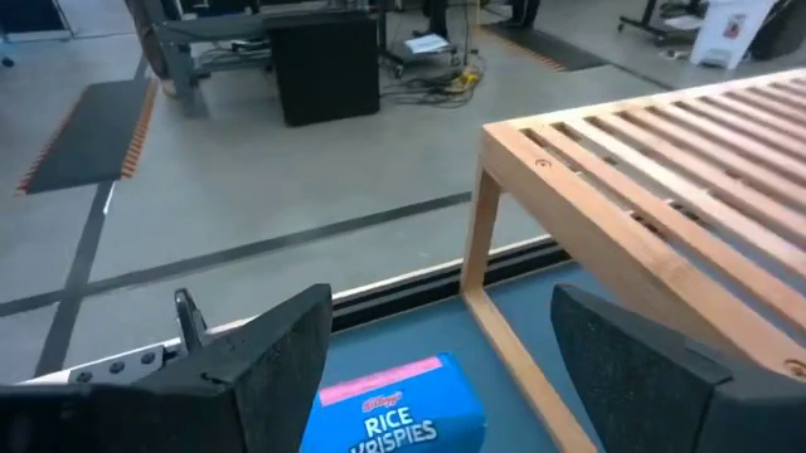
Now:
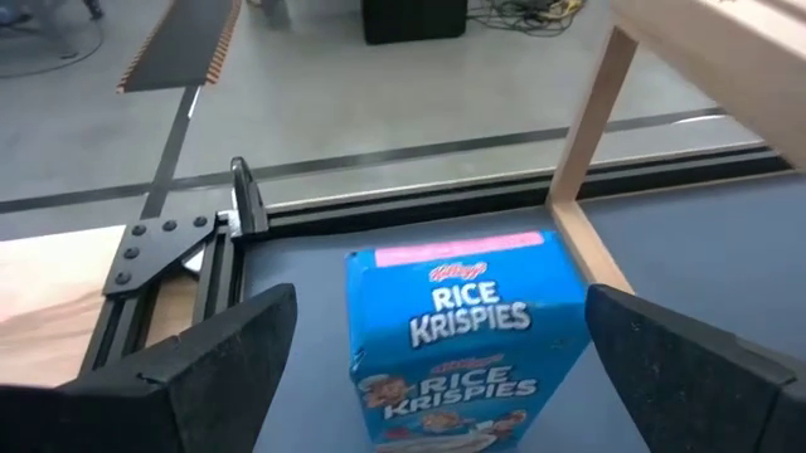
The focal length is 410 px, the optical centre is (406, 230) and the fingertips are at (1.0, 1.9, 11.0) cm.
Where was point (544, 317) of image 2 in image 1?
[446, 428]
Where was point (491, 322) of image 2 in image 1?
[409, 438]
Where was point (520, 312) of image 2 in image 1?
[429, 427]
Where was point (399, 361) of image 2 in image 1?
out of view
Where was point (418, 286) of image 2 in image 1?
[354, 417]
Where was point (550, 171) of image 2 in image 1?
[458, 265]
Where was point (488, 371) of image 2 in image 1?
out of view
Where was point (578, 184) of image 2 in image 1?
[482, 275]
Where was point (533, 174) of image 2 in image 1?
[444, 269]
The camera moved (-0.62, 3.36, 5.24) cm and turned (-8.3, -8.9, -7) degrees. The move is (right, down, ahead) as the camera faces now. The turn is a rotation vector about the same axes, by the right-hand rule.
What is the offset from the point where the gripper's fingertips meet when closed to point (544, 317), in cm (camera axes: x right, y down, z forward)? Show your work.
Same point in image 1: (446, 428)
Lens distortion: small
Corrected for the turn = (446, 428) rotated by (8.3, 8.9, 7) degrees = (487, 370)
Shift in x = 487 - 544 = -57 px
Pixels from centre = 487 - 406 = 81 px
Depth = (focal length × move right - pixels from centre × move ahead) / shift = (410 × (-0.62) - 81 × 5.24) / (-57) = (-254.2 - 424.44) / (-57) = -678.64 / (-57) = 11.9 cm
Right of the camera = (x - centre x) × depth / focal length = (544 - 406) × 11.9 / 410 = 4.0 cm
Down from the camera = (y - centre y) × depth / focal length = (317 - 230) × 11.9 / 410 = 2.5 cm
Offset = (right, down, depth) - fingertips = (4.0, 2.5, 11.9) - (1.0, 1.9, 11.0) = (3.0, 0.6, 0.9) cm
Between the fingers? maybe
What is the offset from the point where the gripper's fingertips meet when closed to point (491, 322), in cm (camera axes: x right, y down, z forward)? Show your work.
Same point in image 1: (409, 438)
Lens distortion: small
Corrected for the turn = (409, 438) rotated by (8.3, 8.9, 7) degrees = (450, 372)
Shift in y = 372 - 322 = 50 px
Pixels from centre = 372 - 230 = 142 px
Depth = (focal length × move down - pixels from centre × move ahead) / shift = (410 × 3.36 - 142 × 5.24) / 50 = (1377.6 - 744.08) / 50 = 633.52 / 50 = 12.7 cm
Right of the camera = (x - centre x) × depth / focal length = (491 - 406) × 12.7 / 410 = 2.6 cm
Down from the camera = (y - centre y) × depth / focal length = (322 - 230) × 12.7 / 410 = 2.8 cm
Offset = (right, down, depth) - fingertips = (2.6, 2.8, 12.7) - (1.0, 1.9, 11.0) = (1.6, 0.9, 1.7) cm
Between the fingers? maybe
